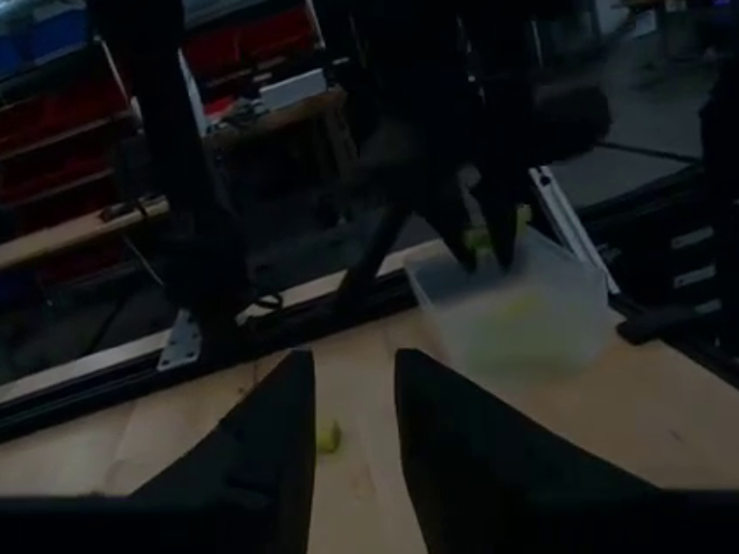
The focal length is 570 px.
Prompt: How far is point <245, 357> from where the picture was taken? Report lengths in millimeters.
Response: 616

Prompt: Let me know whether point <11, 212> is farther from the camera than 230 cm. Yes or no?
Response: Yes.

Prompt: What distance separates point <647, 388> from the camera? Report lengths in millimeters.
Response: 412

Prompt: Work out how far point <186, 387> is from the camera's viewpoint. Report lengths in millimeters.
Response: 601

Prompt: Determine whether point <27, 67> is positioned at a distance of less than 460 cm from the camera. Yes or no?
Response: Yes.

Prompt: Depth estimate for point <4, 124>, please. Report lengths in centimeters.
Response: 336.0

